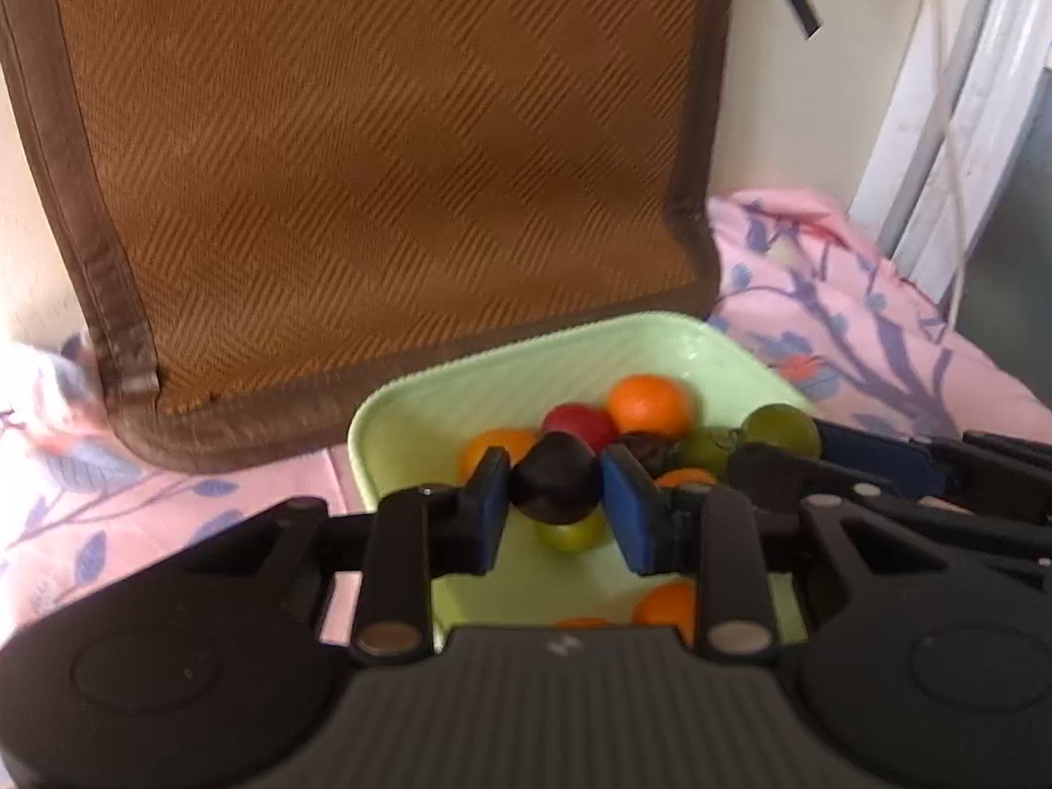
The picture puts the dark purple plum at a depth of 141 millimeters.
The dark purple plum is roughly 22 millimeters across.
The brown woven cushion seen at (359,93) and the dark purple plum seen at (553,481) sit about 203 millimeters from each other.
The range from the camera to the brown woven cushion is 249 millimeters.
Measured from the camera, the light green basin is 220 millimeters away.
